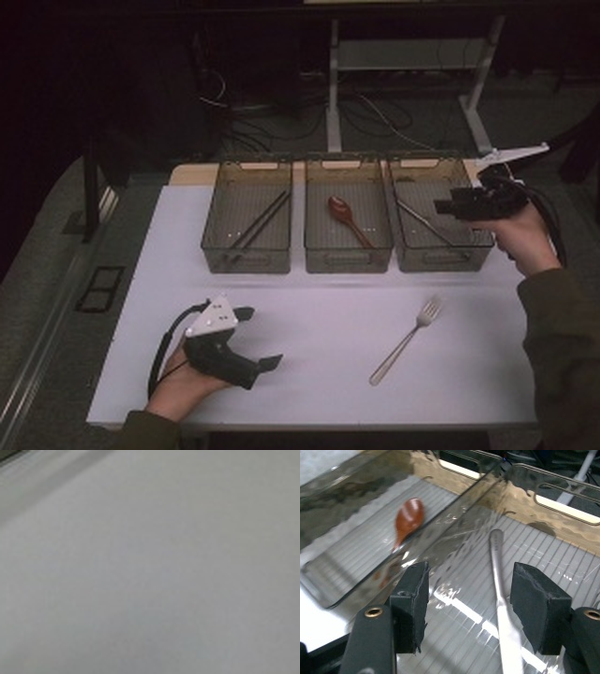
(1) Can you estimate how far the surface at (225, 530) is from the surface at (290, 595) in cm?
Solution: Close to 4.3 cm.
(2) From this vantage point, how far off is the surface at (270, 466) in cm?
Solution: It's 24.6 cm away.
(3) Which is closer to where the photo was taken from, the surface at (290, 595) or the surface at (270, 455)?
Solution: The surface at (290, 595) is nearer.
(4) distance camera the surface at (225, 530)
Measure in cm.
Solution: About 20.6 cm from the camera.
(5) The surface at (270, 466) and the surface at (270, 455): distance in cm?
Solution: Somewhere around 1.0 cm.
(6) Depth estimate for the surface at (100, 636), please. Measure in cm.
Solution: It's 16.1 cm away.
(7) How far does the camera sit from the surface at (225, 507) in cm?
Solution: It's 21.8 cm away.
(8) Could you tell me how far apart the surface at (145, 470) and the surface at (225, 507) really are in cm?
Solution: ~4.5 cm
